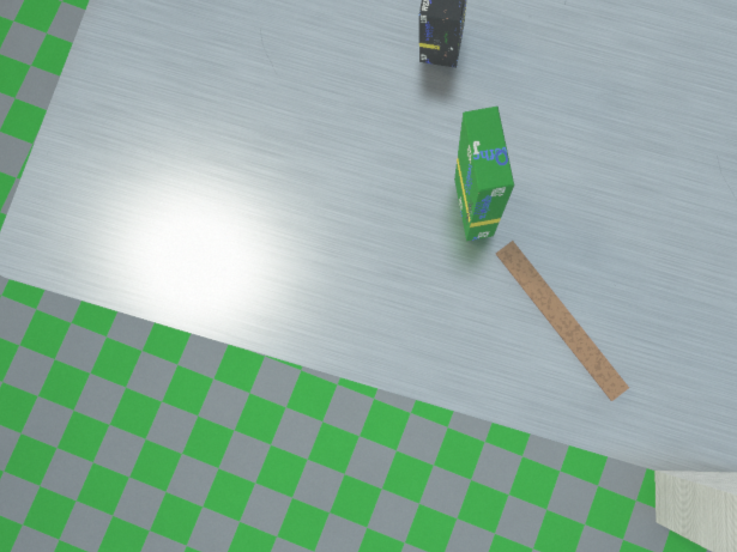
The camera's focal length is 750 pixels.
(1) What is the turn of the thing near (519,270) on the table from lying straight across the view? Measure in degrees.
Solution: 54
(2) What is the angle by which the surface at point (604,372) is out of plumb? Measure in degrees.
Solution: 90
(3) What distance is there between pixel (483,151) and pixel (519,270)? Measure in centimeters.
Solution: 13.8
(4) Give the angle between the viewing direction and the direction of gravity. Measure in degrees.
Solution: 10
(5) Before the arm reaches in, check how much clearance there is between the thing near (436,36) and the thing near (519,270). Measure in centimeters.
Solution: 13.6
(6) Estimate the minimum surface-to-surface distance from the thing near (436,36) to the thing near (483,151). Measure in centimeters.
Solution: 8.3
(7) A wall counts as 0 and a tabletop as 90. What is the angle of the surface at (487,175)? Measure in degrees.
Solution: 90
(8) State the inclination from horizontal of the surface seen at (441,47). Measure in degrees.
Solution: 90
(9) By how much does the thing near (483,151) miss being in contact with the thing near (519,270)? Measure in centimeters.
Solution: 1.1
